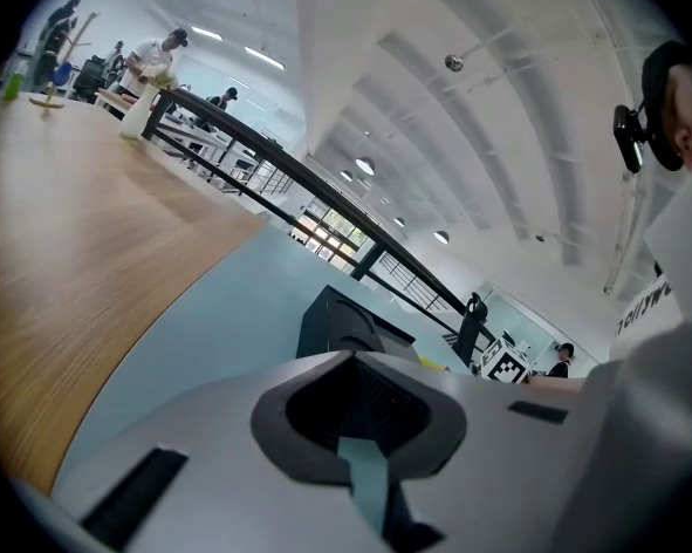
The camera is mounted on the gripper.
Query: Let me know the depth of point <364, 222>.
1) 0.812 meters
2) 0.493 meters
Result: 1
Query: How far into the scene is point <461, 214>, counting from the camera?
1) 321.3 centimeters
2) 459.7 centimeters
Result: 2
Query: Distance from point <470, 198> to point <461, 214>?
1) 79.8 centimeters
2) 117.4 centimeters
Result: 1
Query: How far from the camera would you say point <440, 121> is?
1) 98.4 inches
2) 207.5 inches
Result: 1
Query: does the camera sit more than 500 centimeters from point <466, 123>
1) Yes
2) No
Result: 2
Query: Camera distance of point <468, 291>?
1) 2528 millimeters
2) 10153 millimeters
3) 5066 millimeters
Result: 3
